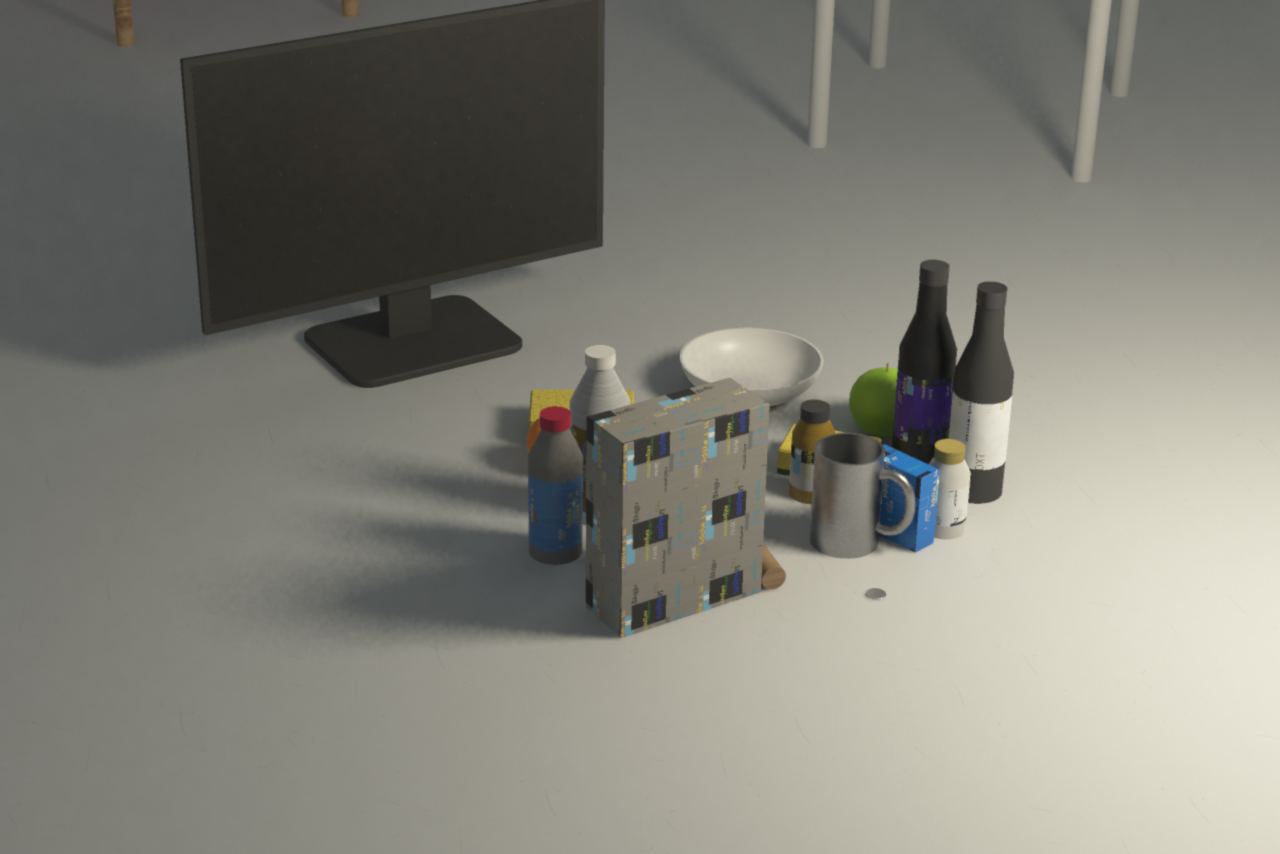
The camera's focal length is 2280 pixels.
**Question:** Let me know the depth of the bowl at (754, 361). Roughly is fine.
**Answer:** It's about 262 cm away.

**Question:** Depth to the bottle at (925, 369), please. Roughly is fine.
**Answer:** It's roughly 235 cm from the lens.

**Question:** how much deeper in the frame is the monitor at (395, 177) than the spot at pixel (1121, 797)
Roughly is fine.
**Answer:** That's about 65 cm.

**Question:** Range to the mug at (852, 496)? Roughly is fine.
**Answer:** The depth is 223 cm.

**Question:** Where along the depth axis is the spot at pixel (692, 361), counting from the camera? Roughly is fine.
**Answer:** Depth: 259 cm.

**Question:** Depth of the spot at pixel (494, 45) from the viewer? Roughly is fine.
**Answer:** Close to 257 cm.

